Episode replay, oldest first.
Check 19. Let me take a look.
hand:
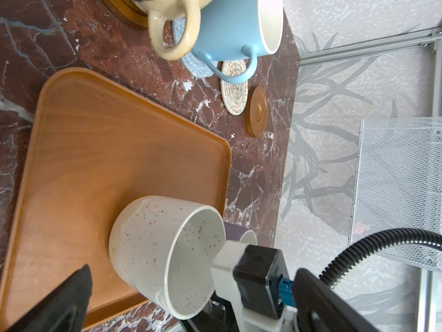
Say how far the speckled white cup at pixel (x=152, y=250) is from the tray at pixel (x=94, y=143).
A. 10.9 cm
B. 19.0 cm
A.
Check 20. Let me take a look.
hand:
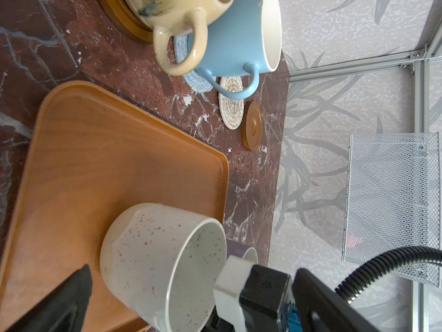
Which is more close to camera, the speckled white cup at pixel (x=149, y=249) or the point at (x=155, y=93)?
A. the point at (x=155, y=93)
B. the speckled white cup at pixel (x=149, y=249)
B.
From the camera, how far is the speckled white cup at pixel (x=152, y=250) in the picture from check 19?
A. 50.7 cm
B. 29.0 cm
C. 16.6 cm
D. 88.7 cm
C.
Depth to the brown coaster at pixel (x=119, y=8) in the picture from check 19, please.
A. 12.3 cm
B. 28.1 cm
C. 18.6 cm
C.
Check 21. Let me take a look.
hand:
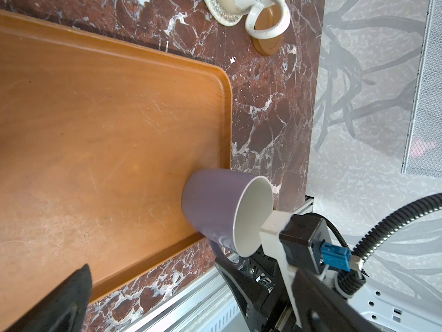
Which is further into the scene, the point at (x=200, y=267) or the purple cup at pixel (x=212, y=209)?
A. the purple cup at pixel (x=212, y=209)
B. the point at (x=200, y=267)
B.
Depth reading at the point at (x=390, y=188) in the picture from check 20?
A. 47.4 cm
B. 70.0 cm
B.
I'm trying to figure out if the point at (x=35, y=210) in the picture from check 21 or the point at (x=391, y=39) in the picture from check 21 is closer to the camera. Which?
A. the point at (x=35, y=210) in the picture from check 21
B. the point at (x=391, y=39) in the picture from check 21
A.
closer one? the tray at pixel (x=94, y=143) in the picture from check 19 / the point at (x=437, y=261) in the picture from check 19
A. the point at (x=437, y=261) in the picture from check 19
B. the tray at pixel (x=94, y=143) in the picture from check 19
B.
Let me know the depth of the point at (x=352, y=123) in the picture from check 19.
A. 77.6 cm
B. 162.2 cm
A.
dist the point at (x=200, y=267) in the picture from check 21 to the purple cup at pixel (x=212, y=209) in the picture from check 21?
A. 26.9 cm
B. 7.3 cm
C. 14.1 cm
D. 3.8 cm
C.
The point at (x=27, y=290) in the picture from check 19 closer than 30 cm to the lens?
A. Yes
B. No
A.
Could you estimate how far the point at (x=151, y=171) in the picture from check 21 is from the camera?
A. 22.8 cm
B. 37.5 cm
A.
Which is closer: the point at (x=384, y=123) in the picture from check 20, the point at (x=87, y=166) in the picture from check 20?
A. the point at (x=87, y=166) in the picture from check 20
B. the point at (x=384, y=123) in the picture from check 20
A.
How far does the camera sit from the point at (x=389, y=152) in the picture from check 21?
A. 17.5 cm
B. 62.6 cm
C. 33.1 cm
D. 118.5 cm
B.
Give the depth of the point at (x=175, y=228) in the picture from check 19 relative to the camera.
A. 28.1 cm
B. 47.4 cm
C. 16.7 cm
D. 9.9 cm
C.
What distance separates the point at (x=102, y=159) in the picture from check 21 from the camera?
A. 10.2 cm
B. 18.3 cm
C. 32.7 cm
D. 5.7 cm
B.
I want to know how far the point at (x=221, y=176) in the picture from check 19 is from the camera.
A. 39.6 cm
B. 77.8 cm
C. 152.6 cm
A.
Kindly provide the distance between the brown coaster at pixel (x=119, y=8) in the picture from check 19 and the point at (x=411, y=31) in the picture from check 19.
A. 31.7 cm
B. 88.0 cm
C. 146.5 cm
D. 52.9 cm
B.
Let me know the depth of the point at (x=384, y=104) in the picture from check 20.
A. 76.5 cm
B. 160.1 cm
A.
